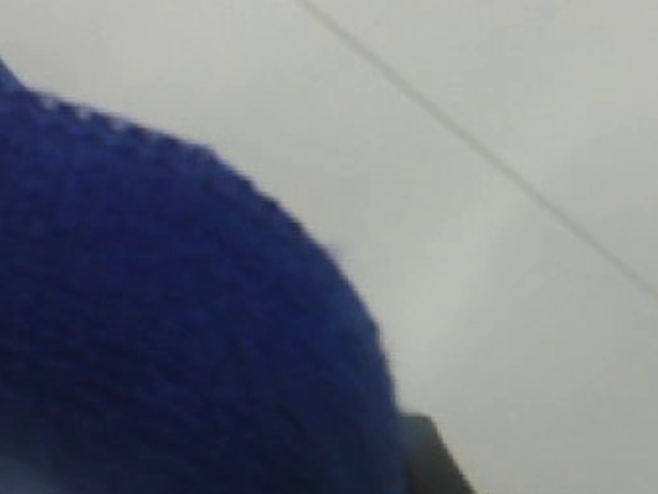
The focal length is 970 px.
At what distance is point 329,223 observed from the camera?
52.9cm

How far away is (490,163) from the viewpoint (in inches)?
21.89

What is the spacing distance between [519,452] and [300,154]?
201 mm

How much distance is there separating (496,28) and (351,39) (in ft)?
0.296

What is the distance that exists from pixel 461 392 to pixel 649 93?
22.2 cm

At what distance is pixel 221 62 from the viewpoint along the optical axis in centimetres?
54.1

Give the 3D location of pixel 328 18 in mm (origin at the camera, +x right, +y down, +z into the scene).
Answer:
(0, -132, 561)

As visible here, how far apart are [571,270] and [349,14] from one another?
0.196 metres

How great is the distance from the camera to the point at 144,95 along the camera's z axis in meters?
0.527

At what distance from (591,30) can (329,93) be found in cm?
17.2

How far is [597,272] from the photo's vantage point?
0.551 m

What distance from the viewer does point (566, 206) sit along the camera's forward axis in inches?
21.97

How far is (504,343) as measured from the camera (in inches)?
20.88

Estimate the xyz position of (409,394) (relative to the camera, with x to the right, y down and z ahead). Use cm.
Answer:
(4.3, 7.8, 51.3)

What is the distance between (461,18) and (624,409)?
9.68 inches

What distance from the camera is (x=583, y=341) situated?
53.9 centimetres

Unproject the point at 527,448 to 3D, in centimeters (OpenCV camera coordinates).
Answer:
(10.7, 10.8, 51.8)

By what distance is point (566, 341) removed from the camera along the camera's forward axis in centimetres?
53.7
